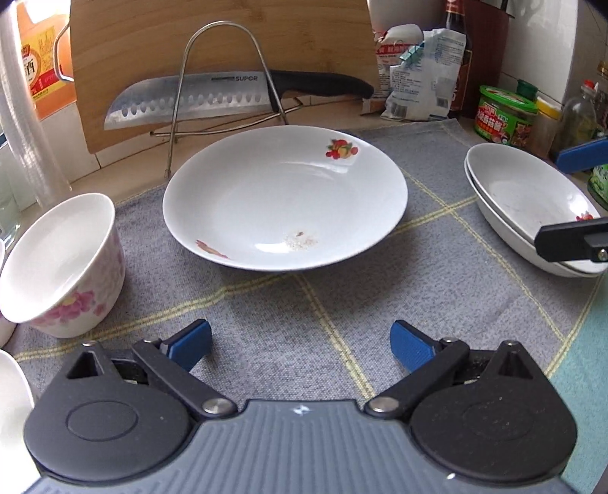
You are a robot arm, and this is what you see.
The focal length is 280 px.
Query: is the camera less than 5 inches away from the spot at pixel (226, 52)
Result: No.
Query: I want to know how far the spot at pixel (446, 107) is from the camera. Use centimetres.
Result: I'd estimate 33 centimetres.
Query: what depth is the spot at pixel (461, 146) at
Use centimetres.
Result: I'd estimate 31 centimetres.
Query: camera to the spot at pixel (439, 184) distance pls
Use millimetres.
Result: Maybe 251 millimetres.
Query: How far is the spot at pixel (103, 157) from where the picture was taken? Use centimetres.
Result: About 30 centimetres from the camera.
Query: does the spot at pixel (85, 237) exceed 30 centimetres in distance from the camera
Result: No.
